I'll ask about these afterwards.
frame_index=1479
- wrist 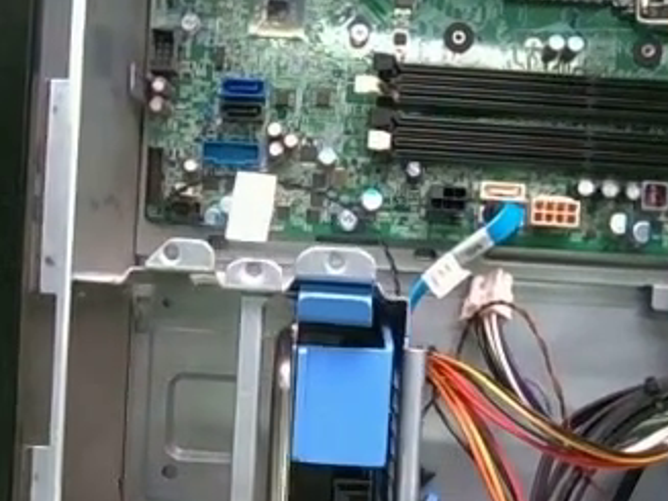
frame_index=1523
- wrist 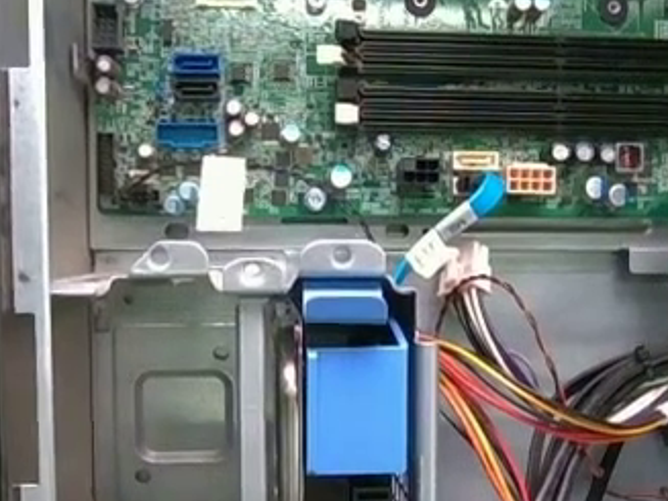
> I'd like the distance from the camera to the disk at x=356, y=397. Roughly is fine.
In camera coordinates, the disk at x=356, y=397 has a depth of 6 inches.
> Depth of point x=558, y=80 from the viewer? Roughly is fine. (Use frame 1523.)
Looking through the camera, point x=558, y=80 is about 12 inches away.
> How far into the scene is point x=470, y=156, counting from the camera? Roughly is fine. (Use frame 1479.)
The distance between the lens and point x=470, y=156 is 12 inches.
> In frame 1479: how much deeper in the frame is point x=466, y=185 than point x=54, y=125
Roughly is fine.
The extra depth of point x=466, y=185 over point x=54, y=125 is 6 inches.
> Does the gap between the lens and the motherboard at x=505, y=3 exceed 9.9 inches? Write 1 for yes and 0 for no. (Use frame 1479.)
1
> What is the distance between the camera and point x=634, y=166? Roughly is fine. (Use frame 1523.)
Point x=634, y=166 sits 12 inches from the camera.
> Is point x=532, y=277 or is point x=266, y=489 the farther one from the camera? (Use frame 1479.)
Between point x=266, y=489 and point x=532, y=277, the one that lies farther from the camera is point x=532, y=277.
